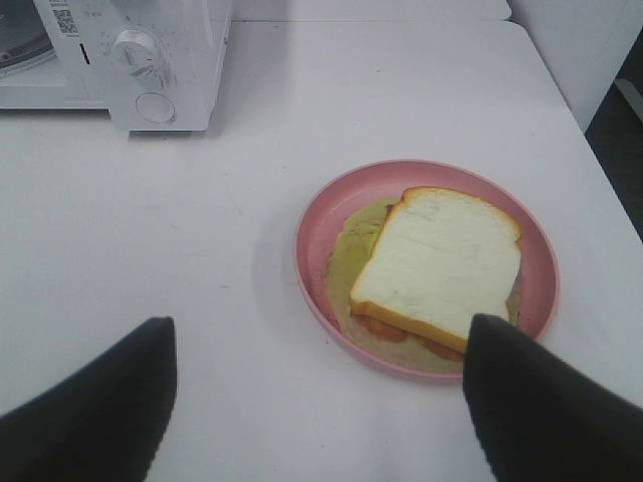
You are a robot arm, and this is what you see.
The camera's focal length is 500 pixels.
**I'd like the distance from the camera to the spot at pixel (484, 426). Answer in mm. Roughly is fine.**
110

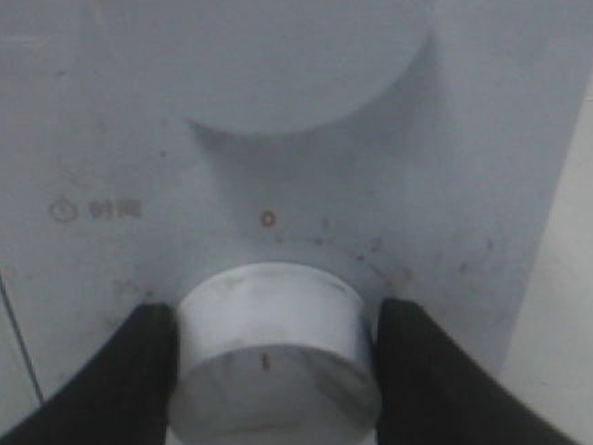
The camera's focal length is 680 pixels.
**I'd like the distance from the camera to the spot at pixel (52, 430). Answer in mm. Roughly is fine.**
78

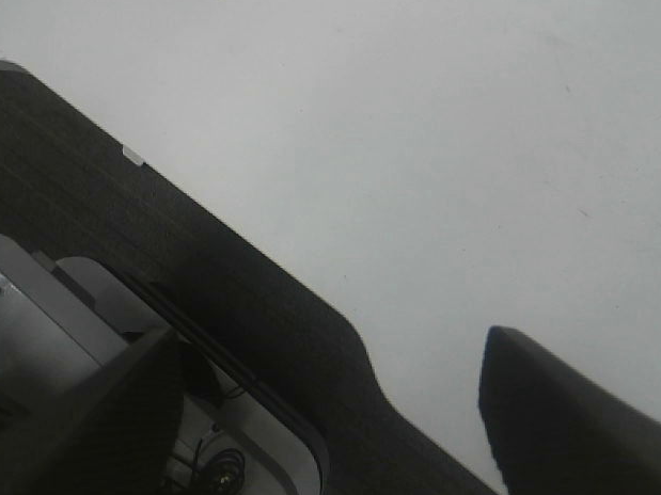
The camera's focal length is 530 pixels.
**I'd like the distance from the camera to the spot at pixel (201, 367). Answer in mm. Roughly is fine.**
755

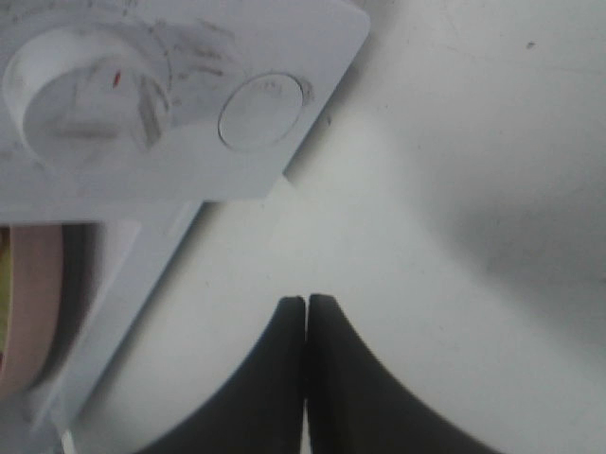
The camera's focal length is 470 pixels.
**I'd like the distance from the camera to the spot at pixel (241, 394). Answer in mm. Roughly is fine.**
74

